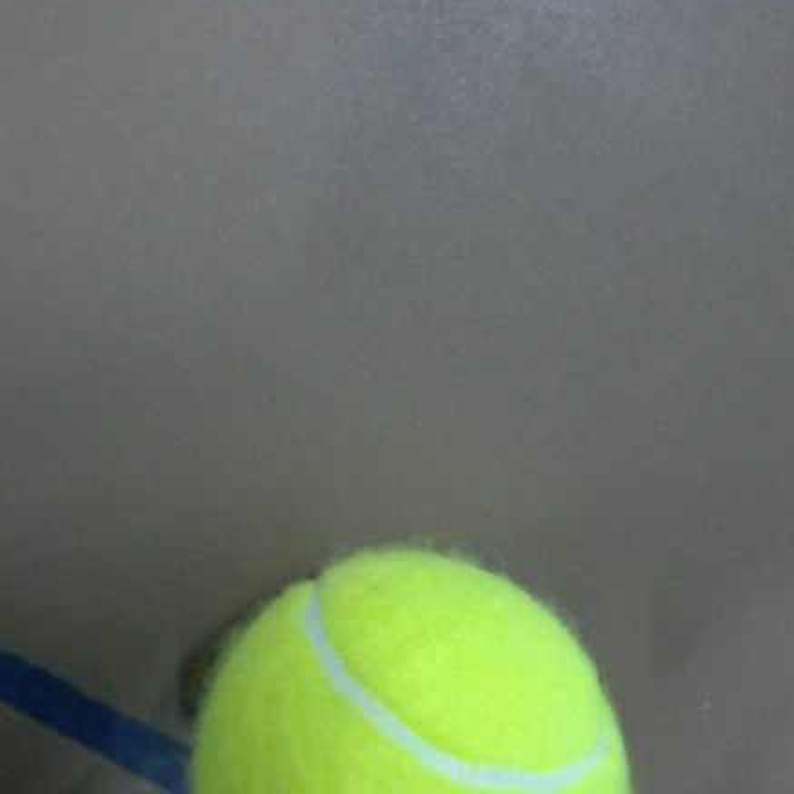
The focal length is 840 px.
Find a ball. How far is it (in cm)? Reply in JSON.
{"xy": [404, 671], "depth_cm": 11.8}
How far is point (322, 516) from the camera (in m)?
0.167
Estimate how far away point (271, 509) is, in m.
0.166
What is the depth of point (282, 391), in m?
0.164
